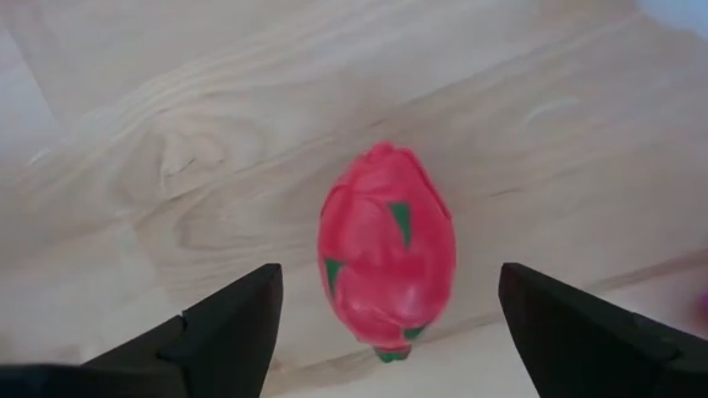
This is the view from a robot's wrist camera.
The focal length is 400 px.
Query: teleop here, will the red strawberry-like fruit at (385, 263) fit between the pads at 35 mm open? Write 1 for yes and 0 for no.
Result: 0
